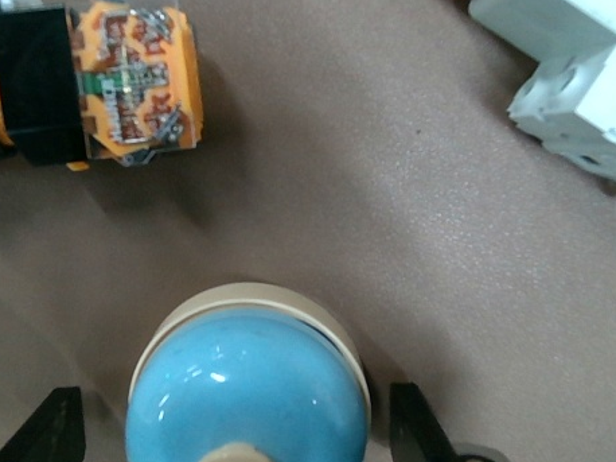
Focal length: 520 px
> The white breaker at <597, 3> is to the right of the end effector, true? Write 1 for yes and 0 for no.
1
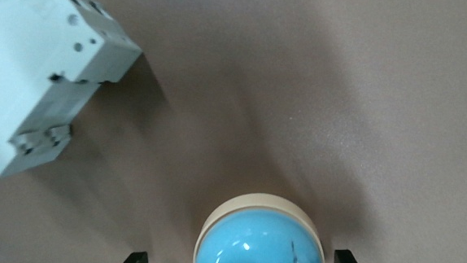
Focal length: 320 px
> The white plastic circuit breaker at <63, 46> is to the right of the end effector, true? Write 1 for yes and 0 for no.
0
